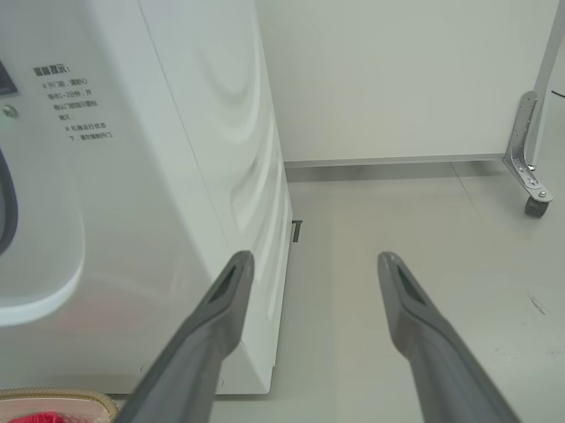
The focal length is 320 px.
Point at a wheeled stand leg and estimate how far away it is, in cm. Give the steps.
Pixel: (539, 200)
Endpoints: (517, 111), (533, 216)
Span in the image = √((533 − 517)² + (216 − 111)²) = 106 px
Actual span ≈ 24.2 cm
Depth = focal length × actual span ÷ span in the image = 320 × 24.2 ÷ 106 = 73.1 cm
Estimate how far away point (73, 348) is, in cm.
36.7
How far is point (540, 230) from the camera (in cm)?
66.9
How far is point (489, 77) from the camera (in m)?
0.66
